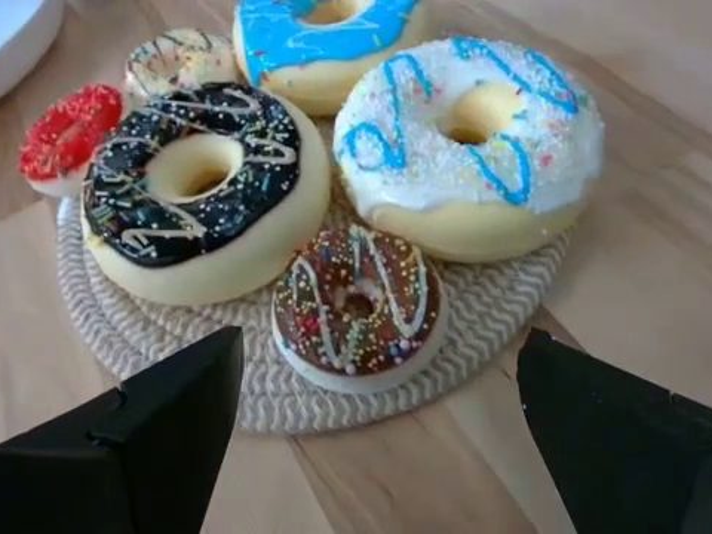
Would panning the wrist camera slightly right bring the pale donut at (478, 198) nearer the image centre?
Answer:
yes
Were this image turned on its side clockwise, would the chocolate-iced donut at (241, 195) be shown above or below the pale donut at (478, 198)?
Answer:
above
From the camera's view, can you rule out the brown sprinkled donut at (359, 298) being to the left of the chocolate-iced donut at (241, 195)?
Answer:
yes
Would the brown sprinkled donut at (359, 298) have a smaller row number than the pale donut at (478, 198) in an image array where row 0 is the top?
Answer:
no
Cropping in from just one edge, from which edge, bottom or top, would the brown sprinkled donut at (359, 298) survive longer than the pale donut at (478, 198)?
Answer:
top
